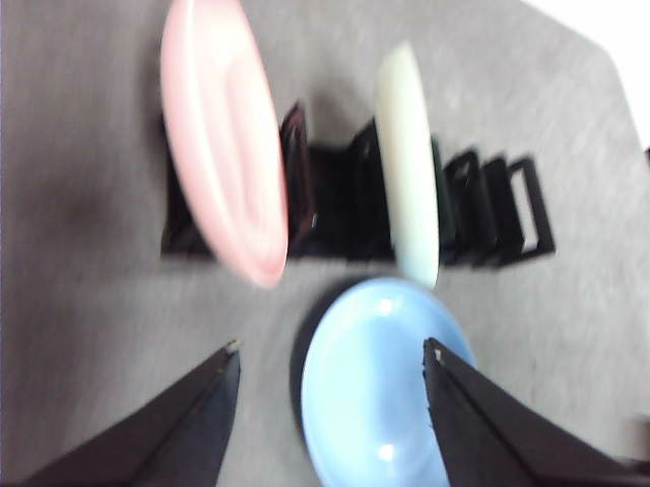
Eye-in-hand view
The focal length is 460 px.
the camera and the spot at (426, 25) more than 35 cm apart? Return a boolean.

true

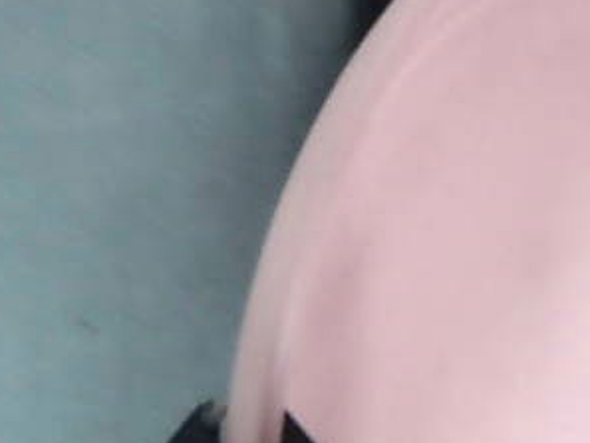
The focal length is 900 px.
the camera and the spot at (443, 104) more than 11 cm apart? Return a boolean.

true

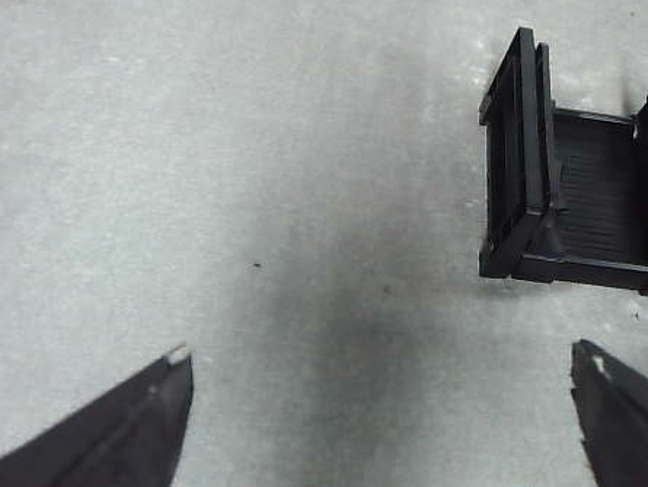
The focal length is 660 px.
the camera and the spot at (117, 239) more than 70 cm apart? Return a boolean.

false

